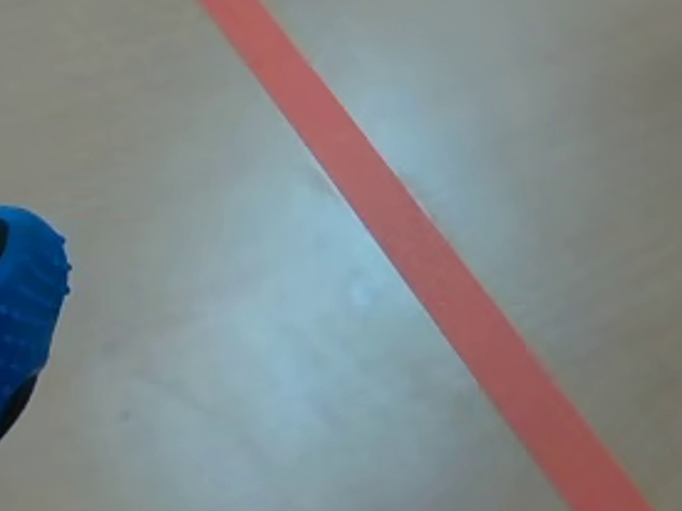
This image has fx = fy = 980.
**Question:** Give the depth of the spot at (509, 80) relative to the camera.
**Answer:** Roughly 34.1 centimetres.

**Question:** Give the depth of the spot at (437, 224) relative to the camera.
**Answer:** Roughly 30.8 centimetres.

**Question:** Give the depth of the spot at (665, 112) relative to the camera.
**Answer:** Roughly 33.8 centimetres.

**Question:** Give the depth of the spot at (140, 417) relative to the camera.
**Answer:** Roughly 26.8 centimetres.

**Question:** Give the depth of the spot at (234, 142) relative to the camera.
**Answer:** Roughly 31.8 centimetres.

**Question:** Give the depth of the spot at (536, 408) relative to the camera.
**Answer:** Roughly 27.7 centimetres.

